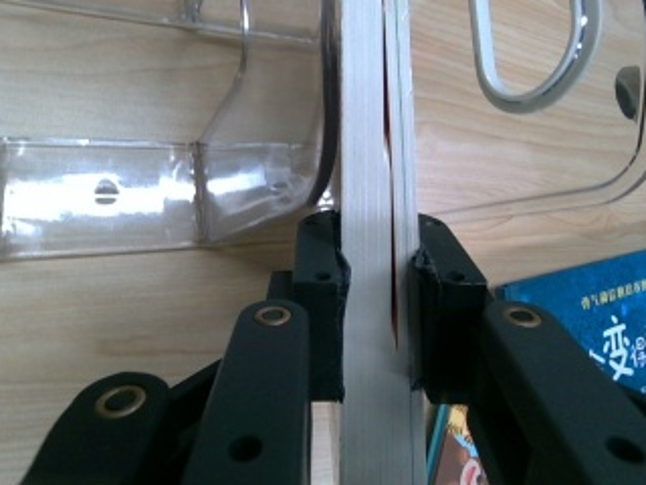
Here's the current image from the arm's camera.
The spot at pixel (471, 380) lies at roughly 82 mm from the camera.
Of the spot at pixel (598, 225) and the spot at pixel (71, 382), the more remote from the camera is the spot at pixel (598, 225).
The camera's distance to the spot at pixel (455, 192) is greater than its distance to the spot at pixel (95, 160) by 84 mm.
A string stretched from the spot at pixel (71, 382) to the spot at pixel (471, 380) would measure 160 mm.
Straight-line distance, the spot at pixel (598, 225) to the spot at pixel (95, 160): 334 mm.
